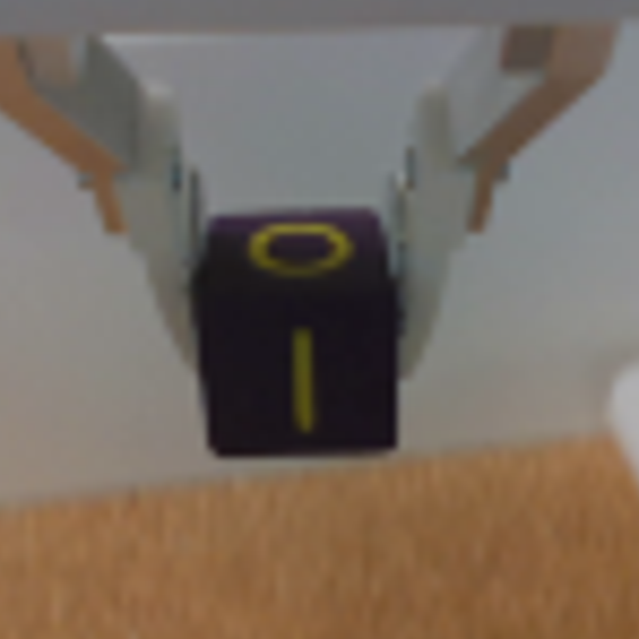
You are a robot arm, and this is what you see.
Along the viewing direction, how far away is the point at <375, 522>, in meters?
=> 0.426 m.
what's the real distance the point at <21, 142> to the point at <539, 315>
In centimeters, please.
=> 23.1 cm.
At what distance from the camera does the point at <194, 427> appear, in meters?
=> 0.435 m.
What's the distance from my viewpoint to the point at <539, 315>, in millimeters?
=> 412 mm.
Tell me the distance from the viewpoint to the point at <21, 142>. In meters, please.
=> 0.339 m.
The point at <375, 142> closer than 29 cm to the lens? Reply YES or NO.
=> NO.
